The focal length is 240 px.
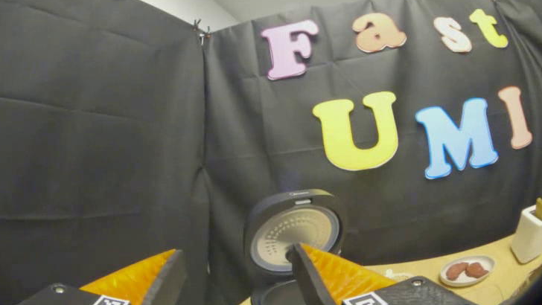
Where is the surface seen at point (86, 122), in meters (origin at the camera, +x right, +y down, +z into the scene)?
(-0.615, -0.101, 0.618)

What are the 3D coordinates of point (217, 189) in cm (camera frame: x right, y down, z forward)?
(-23.8, 19.4, 105.2)

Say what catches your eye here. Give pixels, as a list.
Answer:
- rice cooker [286, 279]

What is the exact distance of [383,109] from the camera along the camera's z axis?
33.53 inches

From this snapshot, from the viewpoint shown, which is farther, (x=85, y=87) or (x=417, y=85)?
(x=417, y=85)

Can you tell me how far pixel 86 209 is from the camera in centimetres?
57.6

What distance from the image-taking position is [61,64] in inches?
20.42

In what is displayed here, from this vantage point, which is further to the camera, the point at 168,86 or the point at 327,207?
the point at 168,86

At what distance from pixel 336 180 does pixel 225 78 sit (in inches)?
30.36

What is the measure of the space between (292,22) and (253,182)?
36.79 inches

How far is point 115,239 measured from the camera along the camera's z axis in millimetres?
639

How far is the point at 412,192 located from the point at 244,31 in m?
1.225

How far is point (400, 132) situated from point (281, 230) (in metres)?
0.662

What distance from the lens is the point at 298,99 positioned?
0.996m

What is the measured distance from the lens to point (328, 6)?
1018 mm

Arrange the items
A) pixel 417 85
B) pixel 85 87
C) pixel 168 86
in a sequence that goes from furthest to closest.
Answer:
pixel 168 86
pixel 417 85
pixel 85 87

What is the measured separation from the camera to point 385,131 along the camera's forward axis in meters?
0.840

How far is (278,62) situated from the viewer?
1.053 metres
